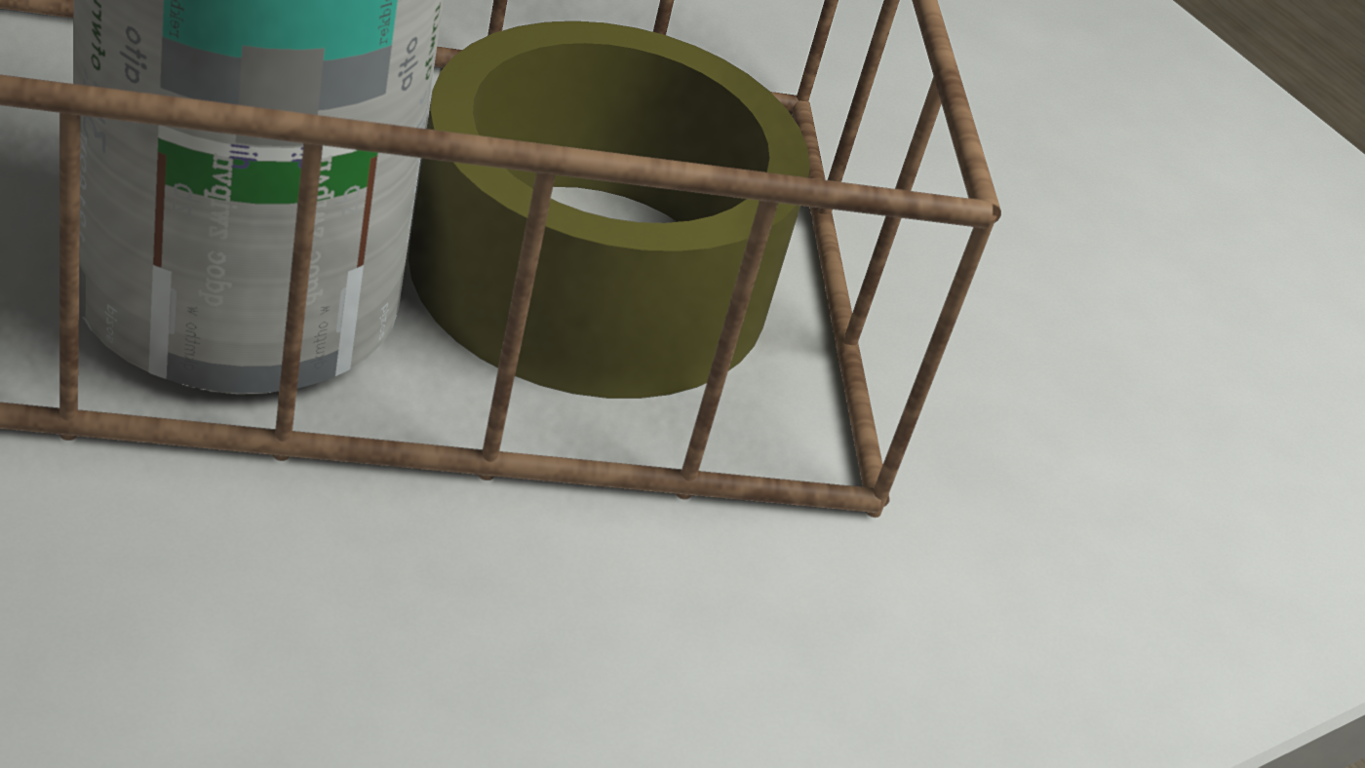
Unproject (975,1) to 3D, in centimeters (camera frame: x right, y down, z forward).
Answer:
(10.1, -13.2, 69.1)

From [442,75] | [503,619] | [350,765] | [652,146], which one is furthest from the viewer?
[652,146]

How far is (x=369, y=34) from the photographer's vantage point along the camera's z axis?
0.414 metres

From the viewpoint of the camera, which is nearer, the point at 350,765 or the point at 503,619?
the point at 350,765

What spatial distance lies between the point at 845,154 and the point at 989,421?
8.6cm

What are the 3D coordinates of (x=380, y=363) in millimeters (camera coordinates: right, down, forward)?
(-74, -5, 495)

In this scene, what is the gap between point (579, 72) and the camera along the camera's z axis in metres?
0.537

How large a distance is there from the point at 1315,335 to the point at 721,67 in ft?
0.638

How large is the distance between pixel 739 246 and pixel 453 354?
0.256 ft

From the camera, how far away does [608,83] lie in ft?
1.776

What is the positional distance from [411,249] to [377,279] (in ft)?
0.170

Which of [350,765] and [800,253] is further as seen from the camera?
[800,253]

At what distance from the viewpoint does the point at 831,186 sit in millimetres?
422

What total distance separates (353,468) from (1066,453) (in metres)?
0.185

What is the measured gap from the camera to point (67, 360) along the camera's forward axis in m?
0.438

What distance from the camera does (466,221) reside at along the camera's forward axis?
48.4cm

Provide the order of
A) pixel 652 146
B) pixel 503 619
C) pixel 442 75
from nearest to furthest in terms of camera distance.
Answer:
pixel 503 619, pixel 442 75, pixel 652 146

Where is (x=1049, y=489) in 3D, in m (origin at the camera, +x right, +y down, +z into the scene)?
(0.093, 0.027, 0.511)

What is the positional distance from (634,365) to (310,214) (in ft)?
0.353

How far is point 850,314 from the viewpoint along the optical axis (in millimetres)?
537

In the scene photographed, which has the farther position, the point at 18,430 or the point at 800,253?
the point at 800,253

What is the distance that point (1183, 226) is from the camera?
0.613 meters

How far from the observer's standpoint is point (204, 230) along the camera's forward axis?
43.6 centimetres
